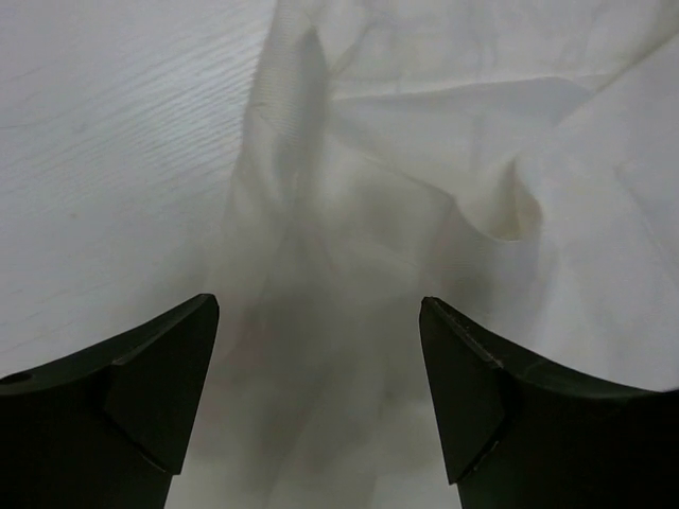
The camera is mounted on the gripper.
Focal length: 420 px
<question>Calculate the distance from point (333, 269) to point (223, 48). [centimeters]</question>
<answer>I get 9.9 cm.</answer>
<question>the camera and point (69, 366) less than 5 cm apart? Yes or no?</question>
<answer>no</answer>
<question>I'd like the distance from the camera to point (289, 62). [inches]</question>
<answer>Around 6.4 in.</answer>
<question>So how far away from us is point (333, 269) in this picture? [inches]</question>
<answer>Its depth is about 7.2 in.</answer>
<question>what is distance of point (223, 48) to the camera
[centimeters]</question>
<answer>Its depth is about 15.8 cm.</answer>
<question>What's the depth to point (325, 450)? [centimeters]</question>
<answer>20.2 cm or so.</answer>
